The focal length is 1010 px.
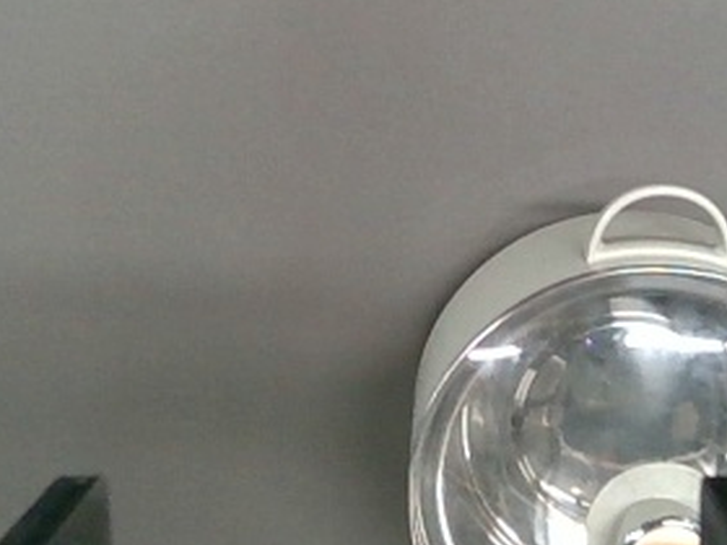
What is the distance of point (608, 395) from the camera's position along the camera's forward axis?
0.612 metres

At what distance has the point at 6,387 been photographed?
66.6 cm

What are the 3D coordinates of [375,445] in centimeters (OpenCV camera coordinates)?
(0.9, 10.7, 65.0)

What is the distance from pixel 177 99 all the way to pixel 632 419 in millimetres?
336

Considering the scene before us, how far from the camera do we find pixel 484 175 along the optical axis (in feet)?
1.964

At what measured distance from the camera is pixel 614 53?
1.876ft

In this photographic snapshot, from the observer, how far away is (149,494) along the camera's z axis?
2.213ft

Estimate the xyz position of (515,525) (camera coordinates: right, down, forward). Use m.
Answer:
(0.089, 0.145, 0.596)

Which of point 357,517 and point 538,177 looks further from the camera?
point 357,517

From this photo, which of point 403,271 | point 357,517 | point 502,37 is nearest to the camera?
point 502,37

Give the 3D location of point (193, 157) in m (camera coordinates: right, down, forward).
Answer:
(-0.102, -0.071, 0.615)

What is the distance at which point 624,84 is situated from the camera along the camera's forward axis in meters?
0.576

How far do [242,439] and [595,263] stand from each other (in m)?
0.278

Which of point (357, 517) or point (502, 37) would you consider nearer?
point (502, 37)

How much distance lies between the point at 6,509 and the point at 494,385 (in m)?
0.335

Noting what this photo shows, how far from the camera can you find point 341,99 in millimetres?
596

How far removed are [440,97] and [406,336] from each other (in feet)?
0.489

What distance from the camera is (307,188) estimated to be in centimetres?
61.2

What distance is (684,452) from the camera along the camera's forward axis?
0.610 m

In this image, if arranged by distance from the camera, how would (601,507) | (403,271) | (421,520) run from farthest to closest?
(403,271), (421,520), (601,507)

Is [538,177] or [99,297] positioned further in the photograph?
[99,297]

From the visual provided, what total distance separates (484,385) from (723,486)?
0.424 m
